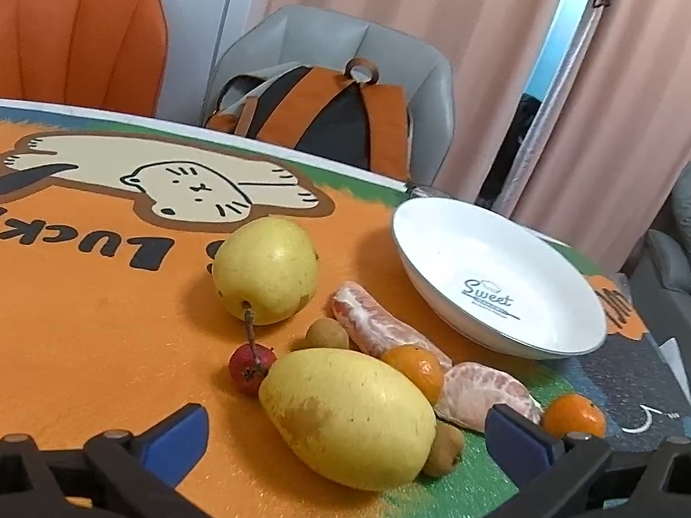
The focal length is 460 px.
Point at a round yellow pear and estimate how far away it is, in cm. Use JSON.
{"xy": [267, 272], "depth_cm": 24.5}
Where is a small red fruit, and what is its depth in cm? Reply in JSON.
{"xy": [250, 368], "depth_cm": 22.6}
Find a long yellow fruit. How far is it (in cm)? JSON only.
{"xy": [347, 426], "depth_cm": 18.2}
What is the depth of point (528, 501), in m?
0.070
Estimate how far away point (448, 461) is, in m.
0.219
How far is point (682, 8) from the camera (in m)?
1.138
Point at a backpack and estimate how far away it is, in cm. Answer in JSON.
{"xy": [328, 118], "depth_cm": 72.4}
